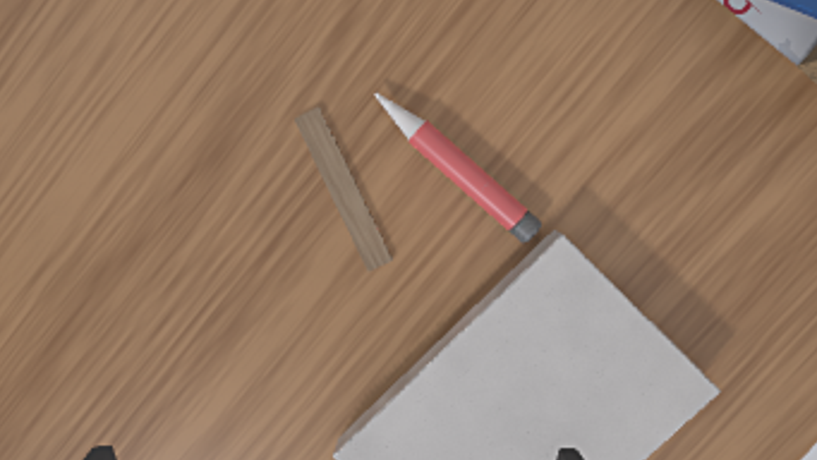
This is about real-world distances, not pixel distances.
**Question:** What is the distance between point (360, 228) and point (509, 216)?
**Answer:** about 0.068 metres

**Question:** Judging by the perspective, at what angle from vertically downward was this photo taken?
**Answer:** about 6 degrees

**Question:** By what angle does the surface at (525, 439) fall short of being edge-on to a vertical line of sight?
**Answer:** about 90 degrees

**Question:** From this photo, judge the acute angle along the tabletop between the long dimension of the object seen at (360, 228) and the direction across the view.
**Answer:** about 64 degrees

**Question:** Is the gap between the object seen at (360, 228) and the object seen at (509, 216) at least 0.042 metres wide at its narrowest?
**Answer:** no

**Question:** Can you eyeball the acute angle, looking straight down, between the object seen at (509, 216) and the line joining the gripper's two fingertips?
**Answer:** about 41 degrees

